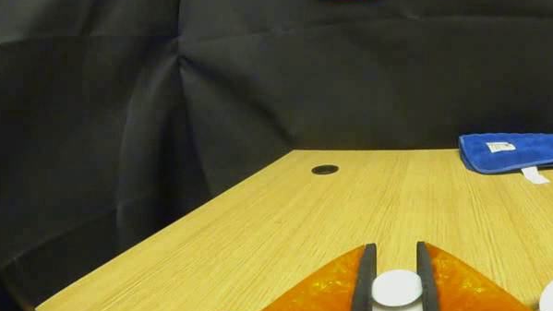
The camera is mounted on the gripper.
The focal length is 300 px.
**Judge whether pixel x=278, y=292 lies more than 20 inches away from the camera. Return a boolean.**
False

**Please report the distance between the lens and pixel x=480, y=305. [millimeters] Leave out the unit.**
78

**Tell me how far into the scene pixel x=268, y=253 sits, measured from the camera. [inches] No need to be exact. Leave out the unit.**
13

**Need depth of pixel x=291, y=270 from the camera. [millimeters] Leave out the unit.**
286

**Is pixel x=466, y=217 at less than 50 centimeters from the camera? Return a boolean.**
True

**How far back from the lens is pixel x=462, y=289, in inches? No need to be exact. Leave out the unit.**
4

